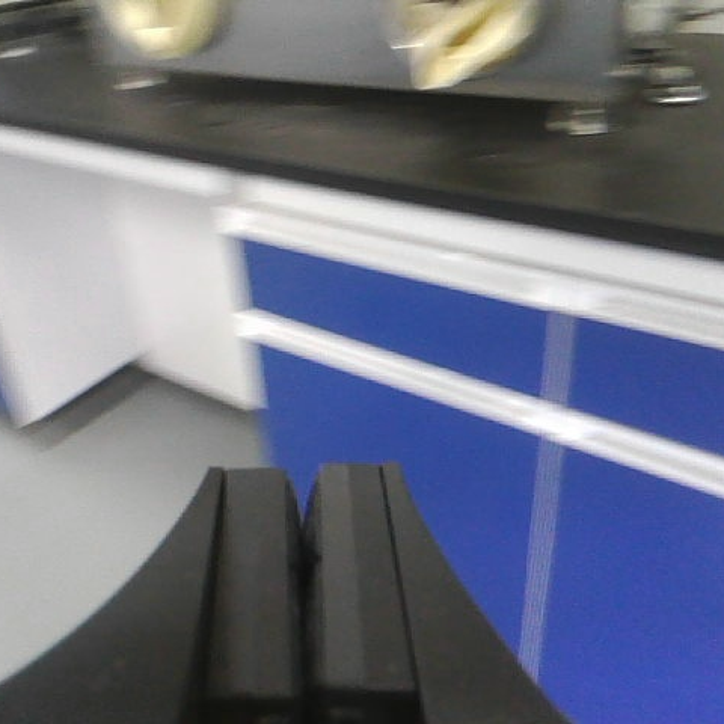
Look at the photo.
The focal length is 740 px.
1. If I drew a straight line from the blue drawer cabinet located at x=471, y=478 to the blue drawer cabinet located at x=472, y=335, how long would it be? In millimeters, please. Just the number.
181
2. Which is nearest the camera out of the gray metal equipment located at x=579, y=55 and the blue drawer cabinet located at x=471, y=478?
gray metal equipment
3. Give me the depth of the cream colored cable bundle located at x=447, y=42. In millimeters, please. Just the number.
704
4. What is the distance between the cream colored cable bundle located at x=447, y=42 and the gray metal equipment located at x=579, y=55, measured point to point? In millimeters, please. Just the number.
121
